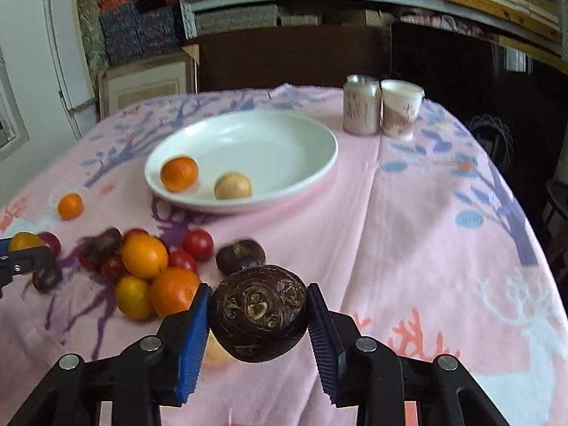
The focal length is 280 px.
Prompt: Would pushing the dark fruit at (256, 309) toward the yellow fruit at (132, 291) send it rightward in this image?
A: yes
B: no
Response: B: no

Prompt: If the image were displayed upside down on a monitor, which of the yellow fruit at (132, 291) or the small orange at (180, 171) would a viewer see further down the screen?
A: the small orange
B: the yellow fruit
Response: A: the small orange

Prompt: After swapping the dark fruit at (256, 309) with the yellow fruit at (132, 291), is the yellow fruit at (132, 291) on the left or right side of the dark fruit at (256, 309), as seen by the camera?
A: left
B: right
Response: B: right

